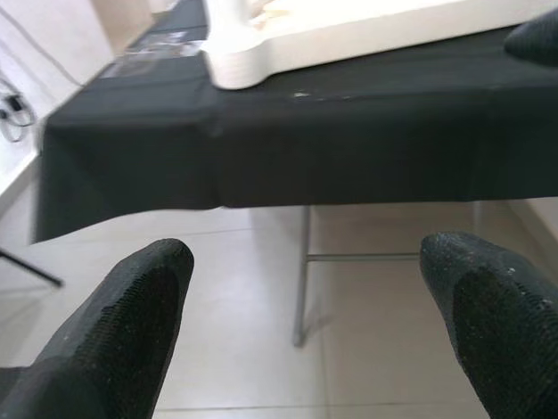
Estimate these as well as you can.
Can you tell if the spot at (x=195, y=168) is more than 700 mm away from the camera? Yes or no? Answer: no
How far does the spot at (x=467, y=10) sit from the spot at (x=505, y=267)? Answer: 325 mm
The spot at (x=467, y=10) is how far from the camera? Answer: 311 mm
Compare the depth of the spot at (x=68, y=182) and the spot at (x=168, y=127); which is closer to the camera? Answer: the spot at (x=168, y=127)
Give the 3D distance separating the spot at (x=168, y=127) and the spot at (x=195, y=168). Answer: 40 mm
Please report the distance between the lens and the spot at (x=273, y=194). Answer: 309 mm
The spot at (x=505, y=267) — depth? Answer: 71 mm
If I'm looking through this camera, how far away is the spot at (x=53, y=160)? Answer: 335 mm
